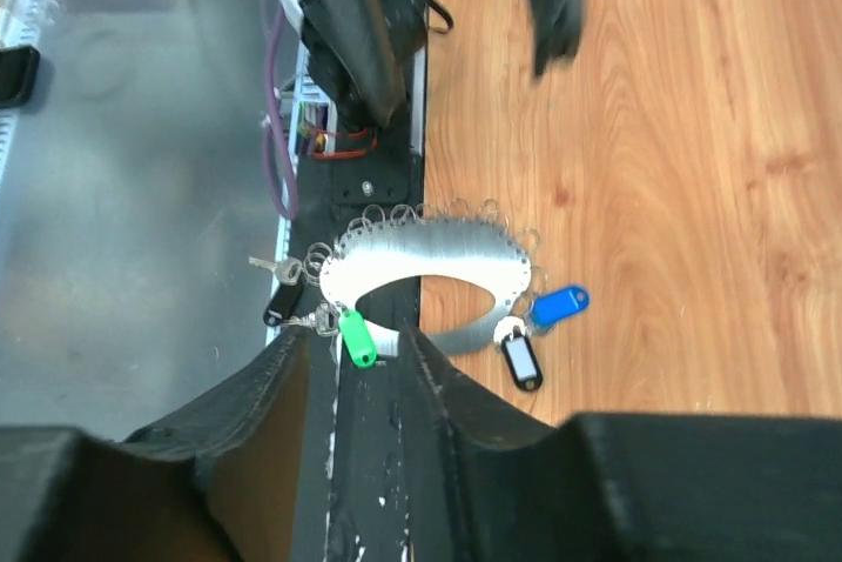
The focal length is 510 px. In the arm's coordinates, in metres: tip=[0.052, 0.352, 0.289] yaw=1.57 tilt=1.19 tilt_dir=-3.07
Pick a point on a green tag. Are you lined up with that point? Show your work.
Green tag: pixel (358, 339)
Where the gripper would land, going straight down: (410, 399)
Offset right in the picture: about -0.040 m
Offset up in the picture: about 0.048 m
Picture right, in the arm's axes = (cos(yaw), sin(yaw)) = (cos(1.57), sin(1.57)) = (0.001, 1.000)
Picture up, in the arm's axes = (-sin(yaw), cos(yaw)) = (-1.000, 0.001)
Move = offset right * picture right + offset up * picture up = -0.040 * (0.001, 1.000) + 0.048 * (-1.000, 0.001) = (-0.048, -0.040) m
Target = tip + move = (0.052, 0.352) + (-0.048, -0.040) = (0.004, 0.312) m
Distance to move = sqrt((-0.048)^2 + (-0.040)^2) = 0.062 m
Lined up (within 0.02 m)? 0.062 >= 0.02, so no
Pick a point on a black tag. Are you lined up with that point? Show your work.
Black tag: pixel (523, 362)
Where the gripper would land, going straight down: (410, 399)
Offset right in the picture: about 0.089 m
Offset up in the picture: about 0.025 m
Picture right, in the arm's axes = (cos(yaw), sin(yaw)) = (cos(1.57), sin(1.57)) = (0.001, 1.000)
Picture up, in the arm's axes = (-sin(yaw), cos(yaw)) = (-1.000, 0.001)
Move = offset right * picture right + offset up * picture up = 0.089 * (0.001, 1.000) + 0.025 * (-1.000, 0.001) = (-0.025, 0.089) m
Target = tip + move = (0.052, 0.352) + (-0.025, 0.089) = (0.027, 0.441) m
Distance to move = sqrt((-0.025)^2 + 0.089^2) = 0.092 m
Lined up (within 0.02 m)? 0.092 >= 0.02, so no
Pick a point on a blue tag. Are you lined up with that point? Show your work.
Blue tag: pixel (557, 306)
Where the gripper would land, going straight down: (410, 399)
Offset right in the picture: about 0.119 m
Offset up in the picture: about 0.068 m
Picture right, in the arm's axes = (cos(yaw), sin(yaw)) = (cos(1.57), sin(1.57)) = (0.001, 1.000)
Picture up, in the arm's axes = (-sin(yaw), cos(yaw)) = (-1.000, 0.001)
Move = offset right * picture right + offset up * picture up = 0.119 * (0.001, 1.000) + 0.068 * (-1.000, 0.001) = (-0.068, 0.119) m
Target = tip + move = (0.052, 0.352) + (-0.068, 0.119) = (-0.016, 0.471) m
Distance to move = sqrt((-0.068)^2 + 0.119^2) = 0.137 m
Lined up (within 0.02 m)? 0.137 >= 0.02, so no
